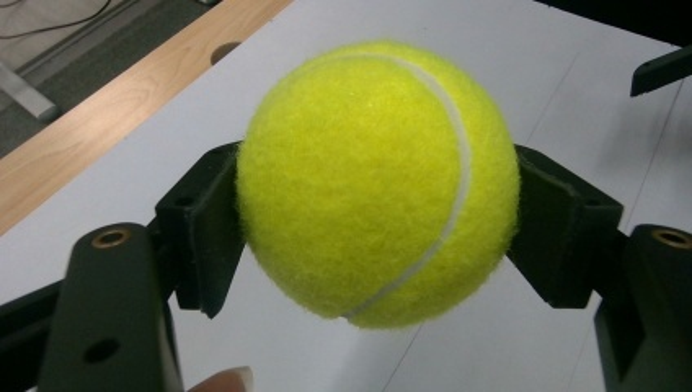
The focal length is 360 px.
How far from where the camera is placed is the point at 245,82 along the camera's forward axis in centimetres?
35.6

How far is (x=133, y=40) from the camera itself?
1528mm

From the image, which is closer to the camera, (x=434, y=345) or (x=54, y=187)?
(x=434, y=345)

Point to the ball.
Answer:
(376, 185)

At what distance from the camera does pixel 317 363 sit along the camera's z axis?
0.744 feet

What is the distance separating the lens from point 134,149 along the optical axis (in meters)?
0.316

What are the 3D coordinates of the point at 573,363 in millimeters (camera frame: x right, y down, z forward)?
(146, 107, 226)

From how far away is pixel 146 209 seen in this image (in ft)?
0.932

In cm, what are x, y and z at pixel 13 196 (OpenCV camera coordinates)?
(-30.2, 0.0, 31.9)

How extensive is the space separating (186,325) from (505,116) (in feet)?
1.036

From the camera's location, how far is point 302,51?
379 mm

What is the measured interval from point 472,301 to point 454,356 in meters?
0.040

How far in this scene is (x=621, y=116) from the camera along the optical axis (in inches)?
12.74

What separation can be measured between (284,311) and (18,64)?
187.9cm

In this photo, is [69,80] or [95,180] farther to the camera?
[69,80]

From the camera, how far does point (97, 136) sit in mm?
353

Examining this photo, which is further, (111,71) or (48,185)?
(111,71)

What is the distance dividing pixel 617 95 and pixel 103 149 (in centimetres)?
50.0
